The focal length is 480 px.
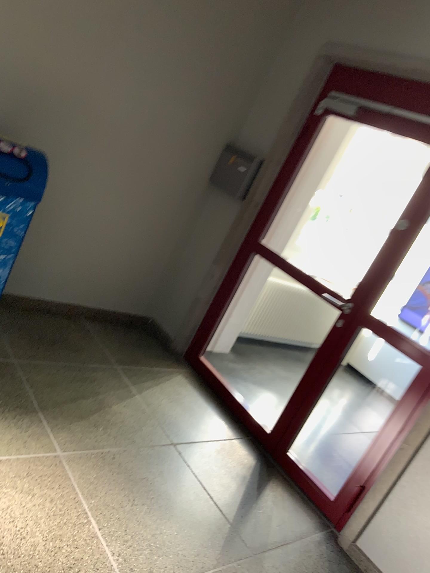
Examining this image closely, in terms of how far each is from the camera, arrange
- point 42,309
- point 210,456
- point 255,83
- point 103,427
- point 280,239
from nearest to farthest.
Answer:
1. point 103,427
2. point 210,456
3. point 42,309
4. point 255,83
5. point 280,239

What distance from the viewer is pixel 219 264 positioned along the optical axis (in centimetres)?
357

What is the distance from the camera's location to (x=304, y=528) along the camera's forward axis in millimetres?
2502

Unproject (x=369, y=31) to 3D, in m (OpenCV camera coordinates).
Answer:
(0.97, -1.60, 3.01)

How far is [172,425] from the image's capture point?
2816 mm

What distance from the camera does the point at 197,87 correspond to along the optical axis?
3.28m

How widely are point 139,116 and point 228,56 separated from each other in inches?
30.6

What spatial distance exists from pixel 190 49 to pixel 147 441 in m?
2.44

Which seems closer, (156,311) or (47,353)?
(47,353)

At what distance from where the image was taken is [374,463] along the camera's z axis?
2.51 meters

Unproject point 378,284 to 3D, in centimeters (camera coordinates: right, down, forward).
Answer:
(93, 0, 274)

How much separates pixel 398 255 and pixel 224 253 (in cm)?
130

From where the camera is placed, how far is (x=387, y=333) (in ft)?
8.73

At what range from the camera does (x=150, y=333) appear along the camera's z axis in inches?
153

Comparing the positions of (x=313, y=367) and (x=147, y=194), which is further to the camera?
(x=147, y=194)

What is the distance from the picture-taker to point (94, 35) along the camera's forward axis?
2752 millimetres

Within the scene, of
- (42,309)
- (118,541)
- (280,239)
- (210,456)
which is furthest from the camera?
(280,239)

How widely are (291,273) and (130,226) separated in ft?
4.16

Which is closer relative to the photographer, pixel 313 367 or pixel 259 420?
pixel 313 367

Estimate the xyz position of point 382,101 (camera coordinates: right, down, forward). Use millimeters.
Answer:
(1007, -1112, 2891)

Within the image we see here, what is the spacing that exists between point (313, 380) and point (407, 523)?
0.88 m

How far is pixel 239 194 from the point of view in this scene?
11.6 feet

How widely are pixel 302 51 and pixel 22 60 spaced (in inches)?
73.9
